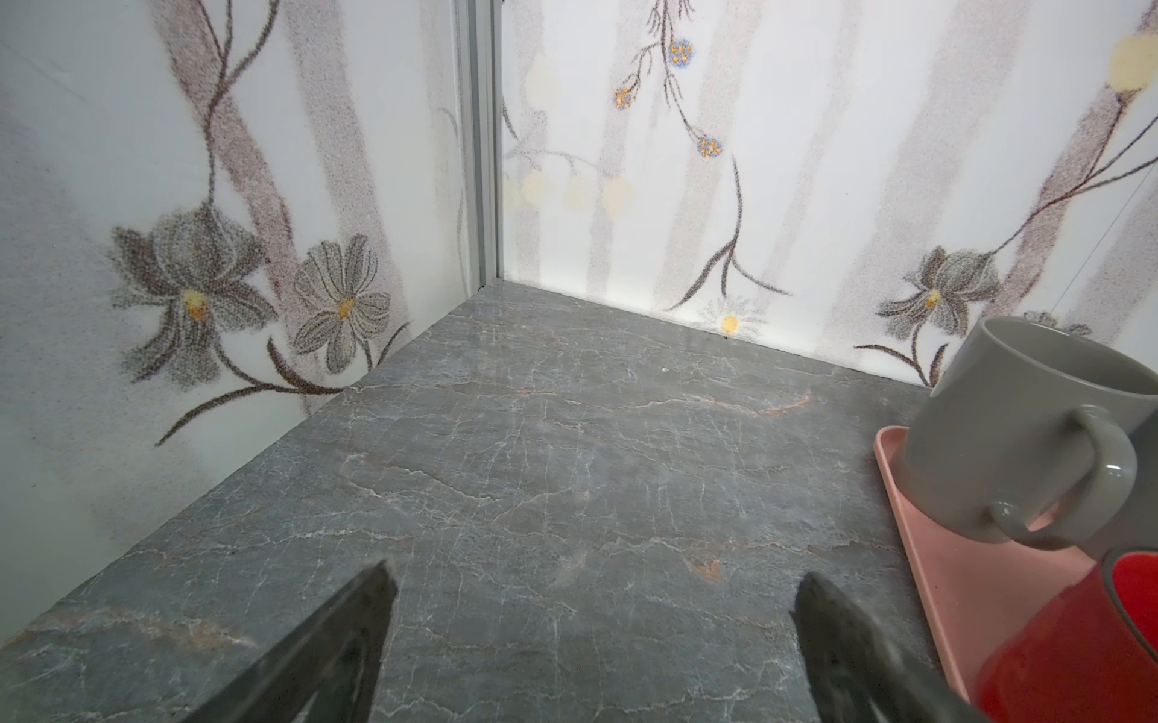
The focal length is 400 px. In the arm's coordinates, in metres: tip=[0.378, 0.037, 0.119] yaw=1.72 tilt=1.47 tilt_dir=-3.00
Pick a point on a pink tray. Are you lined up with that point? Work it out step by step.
Pink tray: at (983, 585)
Going straight down, the gripper lands: below the image
Error right in the image: about 0.239 m
Error up in the image: about 0.076 m
Image right, in the arm's axes = (cos(yaw), sin(yaw)) = (cos(1.72), sin(1.72)) = (-0.149, 0.989)
Image up, in the arm's axes = (-sin(yaw), cos(yaw)) = (-0.989, -0.149)
Move = error right * image right + error up * image up = 0.239 * (-0.149, 0.989) + 0.076 * (-0.989, -0.149) = (-0.111, 0.225) m
Goal = tip + move = (0.378, 0.037) + (-0.111, 0.225) = (0.267, 0.262) m
Length of the move = sqrt((-0.111)^2 + 0.225^2) = 0.251 m
Lined up (within 0.02 m)? 0.251 >= 0.02, so no
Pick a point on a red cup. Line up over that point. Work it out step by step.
Red cup: at (1055, 666)
Going straight down, the gripper lands: below the image
Error right in the image: about 0.179 m
Error up in the image: about 0.015 m
Image right, in the arm's axes = (cos(yaw), sin(yaw)) = (cos(1.72), sin(1.72)) = (-0.149, 0.989)
Image up, in the arm's axes = (-sin(yaw), cos(yaw)) = (-0.989, -0.149)
Move = error right * image right + error up * image up = 0.179 * (-0.149, 0.989) + 0.015 * (-0.989, -0.149) = (-0.042, 0.175) m
Goal = tip + move = (0.378, 0.037) + (-0.042, 0.175) = (0.336, 0.212) m
Length of the move = sqrt((-0.042)^2 + 0.175^2) = 0.180 m
Lined up to begin with (within 0.02 m)? 0.180 >= 0.02, so no
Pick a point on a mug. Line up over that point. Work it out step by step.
Mug: at (1039, 400)
Going straight down, the gripper lands: below the image
Error right in the image: about 0.238 m
Error up in the image: about 0.113 m
Image right, in the arm's axes = (cos(yaw), sin(yaw)) = (cos(1.72), sin(1.72)) = (-0.149, 0.989)
Image up, in the arm's axes = (-sin(yaw), cos(yaw)) = (-0.989, -0.149)
Move = error right * image right + error up * image up = 0.238 * (-0.149, 0.989) + 0.113 * (-0.989, -0.149) = (-0.147, 0.219) m
Goal = tip + move = (0.378, 0.037) + (-0.147, 0.219) = (0.231, 0.256) m
Length of the move = sqrt((-0.147)^2 + 0.219^2) = 0.264 m
Lined up to begin with (within 0.02 m)? 0.264 >= 0.02, so no
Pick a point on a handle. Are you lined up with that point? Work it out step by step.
Handle: at (1067, 535)
Going straight down, the gripper lands: below the image
Error right in the image: about 0.242 m
Error up in the image: about 0.069 m
Image right, in the arm's axes = (cos(yaw), sin(yaw)) = (cos(1.72), sin(1.72)) = (-0.149, 0.989)
Image up, in the arm's axes = (-sin(yaw), cos(yaw)) = (-0.989, -0.149)
Move = error right * image right + error up * image up = 0.242 * (-0.149, 0.989) + 0.069 * (-0.989, -0.149) = (-0.104, 0.229) m
Goal = tip + move = (0.378, 0.037) + (-0.104, 0.229) = (0.274, 0.266) m
Length of the move = sqrt((-0.104)^2 + 0.229^2) = 0.252 m
Lined up (within 0.02 m)? 0.252 >= 0.02, so no
